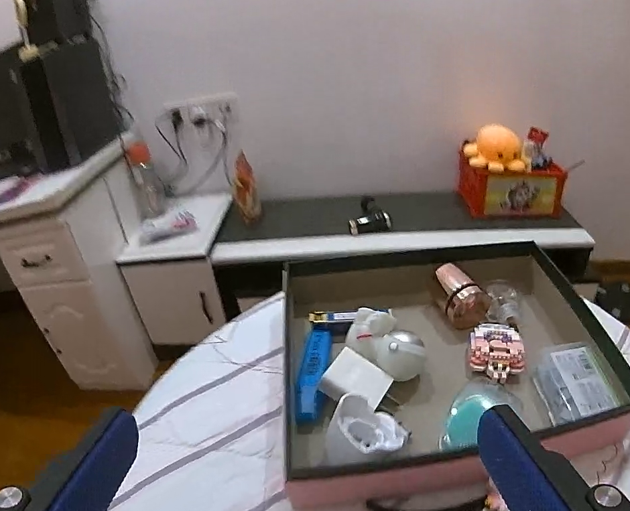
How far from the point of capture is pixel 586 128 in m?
1.23

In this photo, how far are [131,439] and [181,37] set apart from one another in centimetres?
133.6

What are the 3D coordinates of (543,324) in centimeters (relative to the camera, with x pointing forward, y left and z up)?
(37.8, -23.8, -6.7)

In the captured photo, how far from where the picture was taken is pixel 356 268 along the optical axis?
0.42 meters

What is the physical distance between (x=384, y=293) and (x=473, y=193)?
933mm

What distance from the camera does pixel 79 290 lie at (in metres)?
1.01

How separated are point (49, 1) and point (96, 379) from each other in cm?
120.7

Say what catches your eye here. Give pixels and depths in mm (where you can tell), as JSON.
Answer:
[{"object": "white charger", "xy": [356, 375], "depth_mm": 311}, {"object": "clear case", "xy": [576, 382]}, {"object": "blue pack", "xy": [312, 378], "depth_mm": 331}, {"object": "pink box", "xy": [381, 482], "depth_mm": 232}, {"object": "pink brick model", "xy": [496, 353], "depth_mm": 324}]

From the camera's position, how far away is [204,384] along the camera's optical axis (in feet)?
1.16

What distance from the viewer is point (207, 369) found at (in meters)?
0.37

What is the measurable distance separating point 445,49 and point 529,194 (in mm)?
526

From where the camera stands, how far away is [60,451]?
3.390 ft

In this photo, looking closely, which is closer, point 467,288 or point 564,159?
point 467,288

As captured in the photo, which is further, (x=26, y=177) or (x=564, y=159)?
(x=564, y=159)

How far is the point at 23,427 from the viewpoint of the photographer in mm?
1106

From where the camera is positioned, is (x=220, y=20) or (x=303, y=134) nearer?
(x=220, y=20)

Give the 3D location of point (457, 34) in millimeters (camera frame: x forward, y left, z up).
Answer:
(1117, -448, 705)

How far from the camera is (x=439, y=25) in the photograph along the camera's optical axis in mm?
1106
